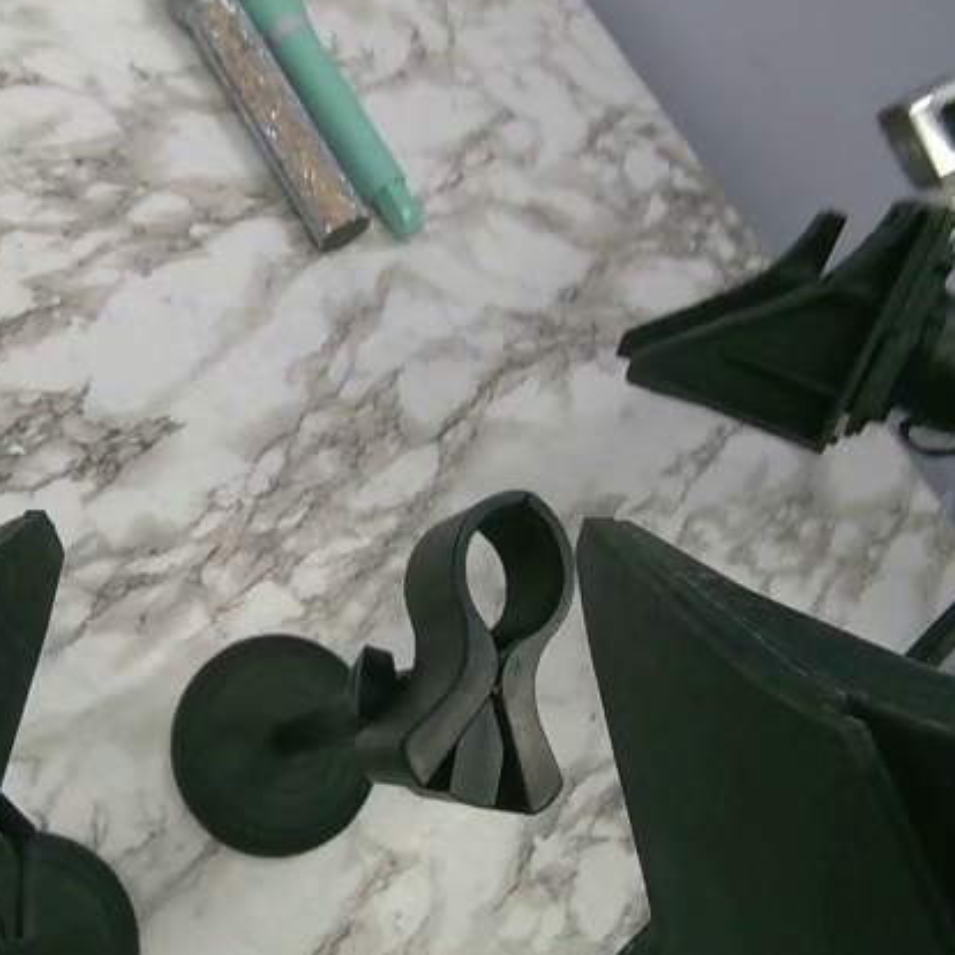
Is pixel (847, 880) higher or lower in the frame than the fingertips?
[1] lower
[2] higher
[1]
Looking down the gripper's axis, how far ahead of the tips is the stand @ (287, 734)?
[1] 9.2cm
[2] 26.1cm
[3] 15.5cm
[1]
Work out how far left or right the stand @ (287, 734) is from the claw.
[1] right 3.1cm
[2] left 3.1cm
[2]
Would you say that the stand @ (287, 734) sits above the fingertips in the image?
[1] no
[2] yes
[1]
